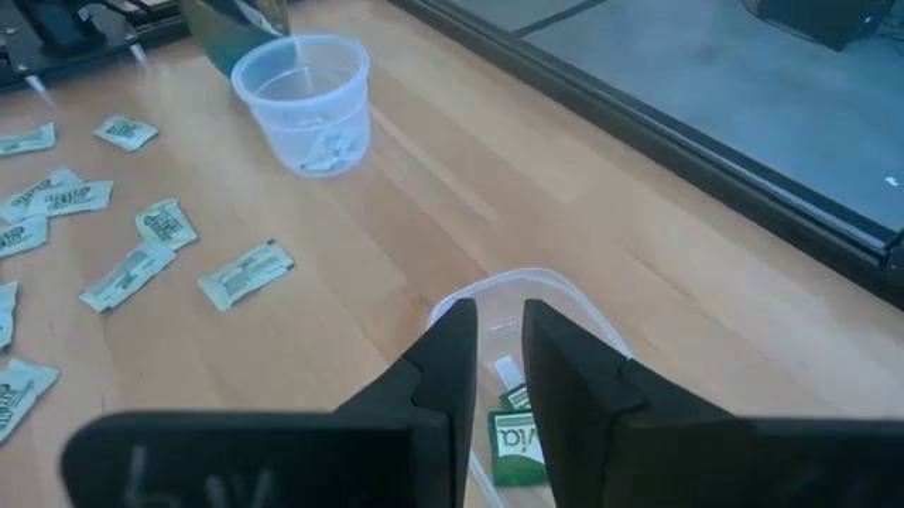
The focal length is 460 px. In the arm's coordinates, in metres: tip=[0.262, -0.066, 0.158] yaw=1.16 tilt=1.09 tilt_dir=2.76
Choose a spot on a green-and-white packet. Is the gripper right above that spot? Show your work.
Green-and-white packet: pixel (264, 261)
Spot straight below the gripper: below the image
Offset right in the image ≈ -0.162 m
Offset up in the image ≈ 0.169 m
Image right, in the arm's axes = (cos(yaw), sin(yaw)) = (cos(1.16), sin(1.16)) = (0.399, 0.917)
Image up, in the arm's axes = (-sin(yaw), cos(yaw)) = (-0.917, 0.399)
Move = offset right × image right + offset up × image up = -0.162 × (0.399, 0.917) + 0.169 × (-0.917, 0.399) = (-0.220, -0.081) m
Goal = tip + move = (0.262, -0.066) + (-0.220, -0.081) = (0.042, -0.147) m
Length of the move = √((-0.220)² + (-0.081)²) = 0.234 m
Lined up (within 0.02 m)? 0.234 ≥ 0.02, so no
